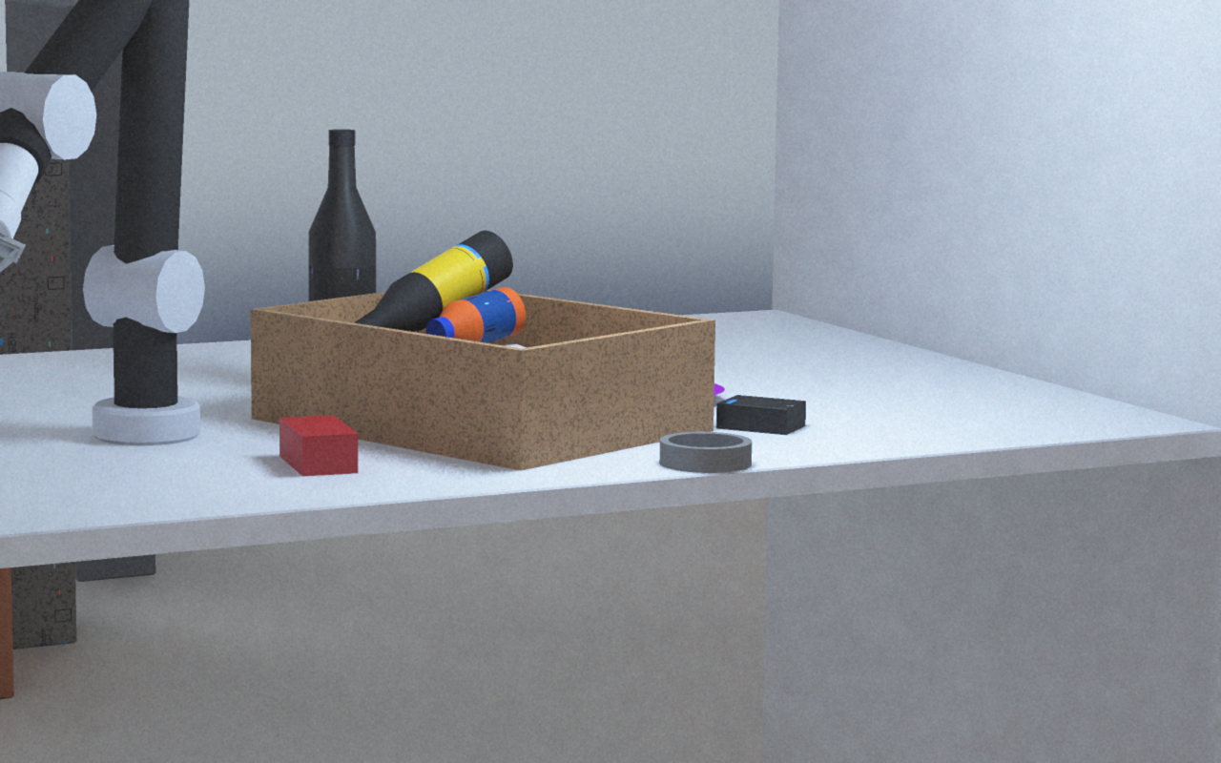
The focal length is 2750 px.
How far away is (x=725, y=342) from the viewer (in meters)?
3.55

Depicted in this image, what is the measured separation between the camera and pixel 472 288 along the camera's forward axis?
2.99m

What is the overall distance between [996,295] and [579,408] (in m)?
0.79

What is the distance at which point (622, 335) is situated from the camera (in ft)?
9.21

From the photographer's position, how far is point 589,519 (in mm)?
5821

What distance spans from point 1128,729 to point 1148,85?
29.13 inches

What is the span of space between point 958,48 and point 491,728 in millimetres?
1456

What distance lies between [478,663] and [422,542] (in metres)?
0.93

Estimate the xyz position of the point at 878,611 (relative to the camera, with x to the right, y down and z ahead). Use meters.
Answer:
(0.356, 0.307, 3.663)

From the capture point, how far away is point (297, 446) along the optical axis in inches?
105.99

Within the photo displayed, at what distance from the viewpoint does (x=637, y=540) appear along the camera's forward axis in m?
5.63

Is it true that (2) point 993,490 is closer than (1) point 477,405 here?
No

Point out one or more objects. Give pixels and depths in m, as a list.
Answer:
- block (319, 445): 2.675 m
- box (761, 414): 2.927 m

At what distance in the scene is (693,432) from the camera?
2.80 m

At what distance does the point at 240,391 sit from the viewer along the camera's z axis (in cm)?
314.5

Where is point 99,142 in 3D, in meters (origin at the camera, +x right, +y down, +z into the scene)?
(-0.948, -0.444, 5.103)

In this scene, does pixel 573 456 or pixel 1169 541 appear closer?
pixel 573 456

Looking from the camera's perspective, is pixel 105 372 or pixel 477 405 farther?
pixel 105 372
